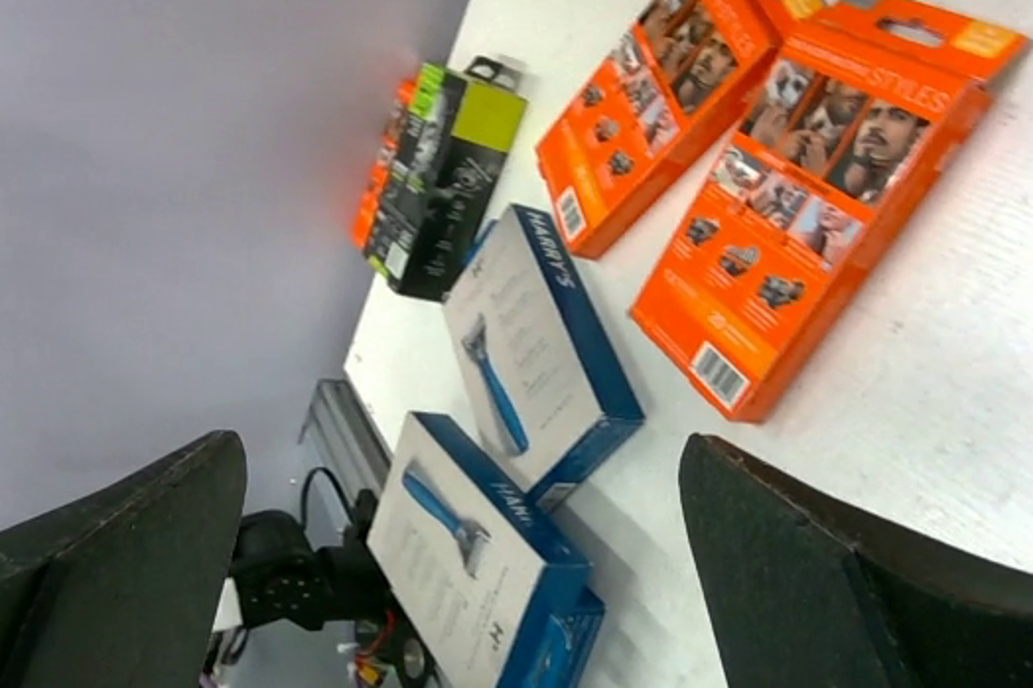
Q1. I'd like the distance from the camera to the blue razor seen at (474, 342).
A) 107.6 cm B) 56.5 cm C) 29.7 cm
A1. B)

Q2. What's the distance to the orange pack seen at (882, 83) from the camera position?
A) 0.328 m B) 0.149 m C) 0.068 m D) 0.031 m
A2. A)

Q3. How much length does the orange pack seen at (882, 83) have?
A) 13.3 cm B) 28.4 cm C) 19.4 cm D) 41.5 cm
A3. C)

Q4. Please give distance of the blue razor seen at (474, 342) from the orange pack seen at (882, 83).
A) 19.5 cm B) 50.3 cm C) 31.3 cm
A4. C)

